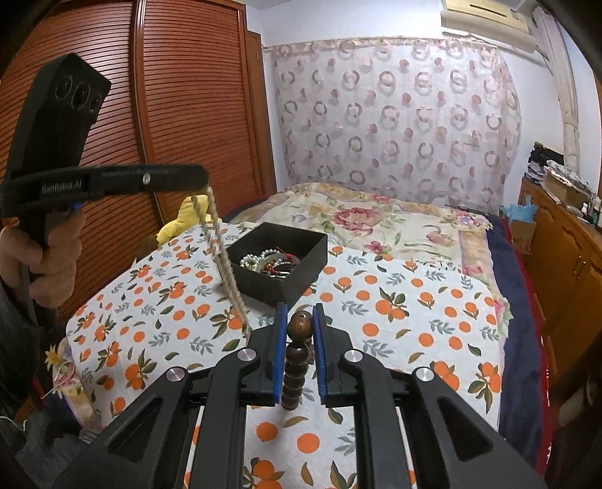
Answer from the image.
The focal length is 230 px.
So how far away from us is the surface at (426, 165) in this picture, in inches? I'd estimate 67.5 inches.
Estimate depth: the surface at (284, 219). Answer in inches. Its depth is about 46.1 inches.
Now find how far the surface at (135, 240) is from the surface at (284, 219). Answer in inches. About 28.9 inches, straight-line.
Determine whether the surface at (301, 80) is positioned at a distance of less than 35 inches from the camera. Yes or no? No
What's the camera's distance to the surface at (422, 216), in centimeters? About 115.8 centimeters from the camera.
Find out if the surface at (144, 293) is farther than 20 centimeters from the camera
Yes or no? Yes
